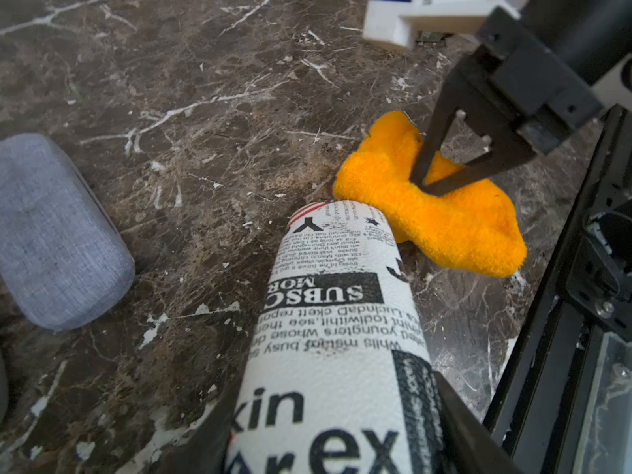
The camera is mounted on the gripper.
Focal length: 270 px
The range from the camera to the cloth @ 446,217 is 6.9 in.
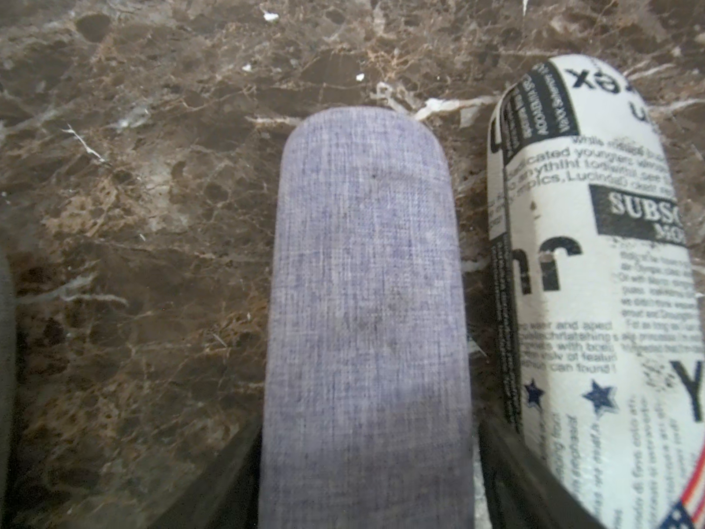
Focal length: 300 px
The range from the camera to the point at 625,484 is 2.9 in.
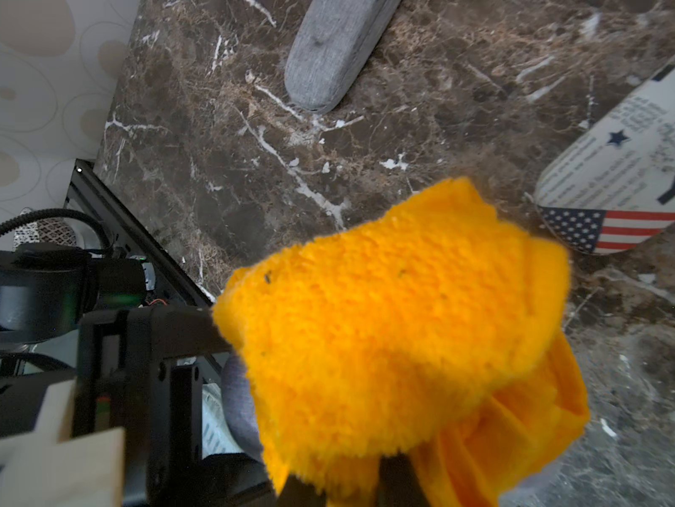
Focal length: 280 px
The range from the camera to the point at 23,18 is 16.5 in.
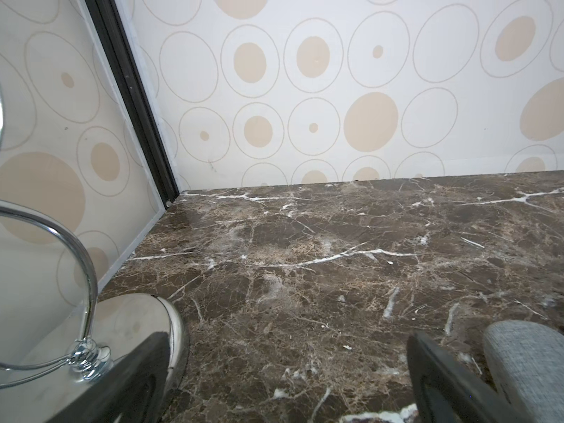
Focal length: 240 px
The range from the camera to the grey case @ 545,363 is 6.2 in.
